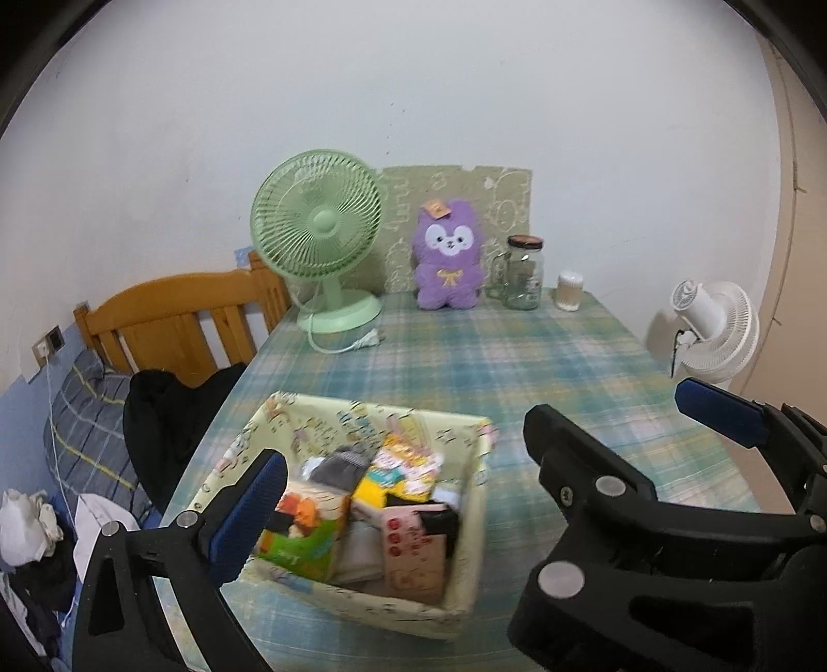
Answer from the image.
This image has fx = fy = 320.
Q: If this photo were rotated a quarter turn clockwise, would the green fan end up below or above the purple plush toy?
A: above
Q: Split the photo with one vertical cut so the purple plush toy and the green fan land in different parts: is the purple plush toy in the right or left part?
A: right
